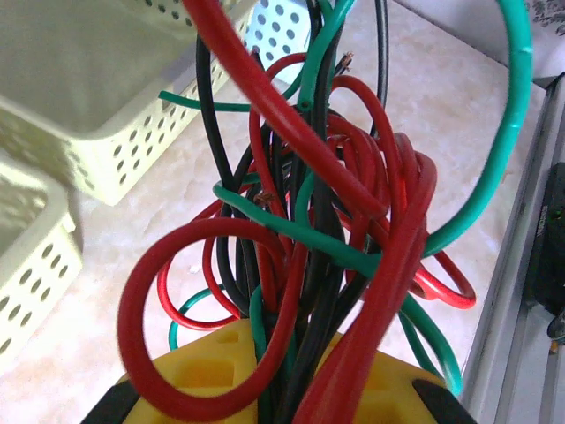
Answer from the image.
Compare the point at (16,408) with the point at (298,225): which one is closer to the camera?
the point at (298,225)
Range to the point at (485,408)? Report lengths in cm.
23.5 cm
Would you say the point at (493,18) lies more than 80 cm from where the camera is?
nope
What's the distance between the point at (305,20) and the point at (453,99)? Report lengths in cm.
22.1 cm
